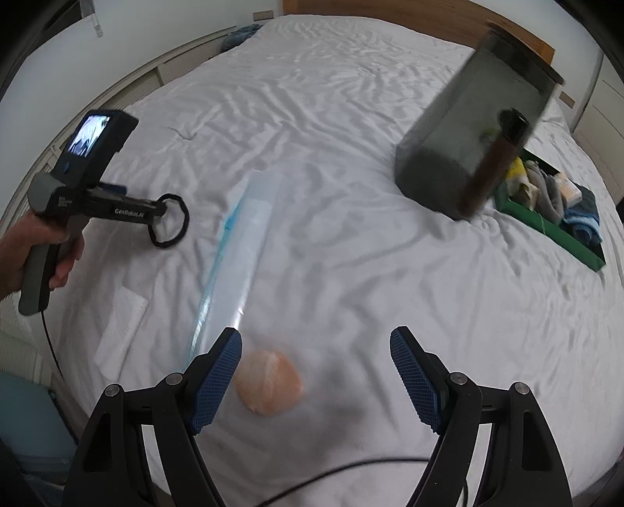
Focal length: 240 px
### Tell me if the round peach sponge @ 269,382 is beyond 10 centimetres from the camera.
Yep

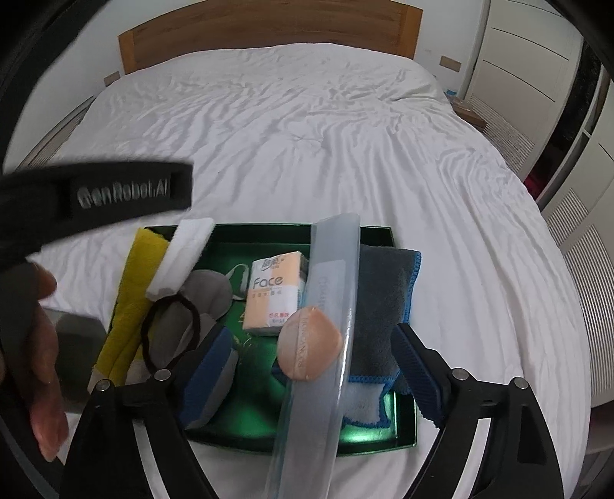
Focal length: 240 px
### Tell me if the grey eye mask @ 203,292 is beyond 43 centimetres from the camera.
Nope

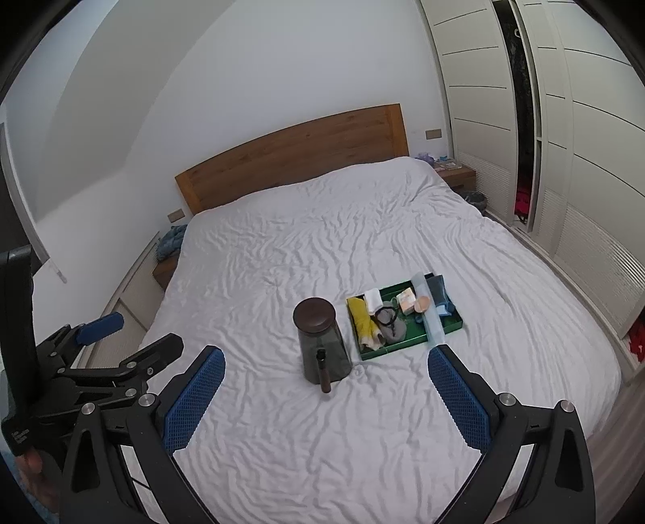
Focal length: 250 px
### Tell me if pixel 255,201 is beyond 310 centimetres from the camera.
Nope

